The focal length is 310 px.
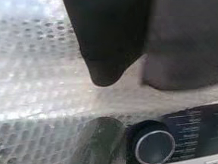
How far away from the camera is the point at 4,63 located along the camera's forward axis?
0.693ft

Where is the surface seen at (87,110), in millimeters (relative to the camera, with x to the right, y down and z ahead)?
(-17, 24, 257)

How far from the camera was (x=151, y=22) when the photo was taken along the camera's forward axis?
0.597 ft

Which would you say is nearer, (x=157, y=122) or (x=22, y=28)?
(x=22, y=28)

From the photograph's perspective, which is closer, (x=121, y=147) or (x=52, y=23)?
(x=121, y=147)

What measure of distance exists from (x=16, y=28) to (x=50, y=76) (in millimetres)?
43

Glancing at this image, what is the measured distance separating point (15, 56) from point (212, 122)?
267mm

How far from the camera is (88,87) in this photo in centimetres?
24.7

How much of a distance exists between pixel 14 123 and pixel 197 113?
0.216 metres

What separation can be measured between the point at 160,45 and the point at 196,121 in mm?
209

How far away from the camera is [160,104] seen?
12.34 inches

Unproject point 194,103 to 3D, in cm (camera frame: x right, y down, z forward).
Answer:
(9.9, 2.5, 34.2)

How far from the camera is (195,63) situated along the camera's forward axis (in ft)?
0.648

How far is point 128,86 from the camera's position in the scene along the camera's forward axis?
0.260 meters

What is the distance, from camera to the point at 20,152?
9.50 inches

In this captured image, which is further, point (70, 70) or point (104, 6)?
point (70, 70)

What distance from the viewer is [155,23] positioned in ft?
0.589
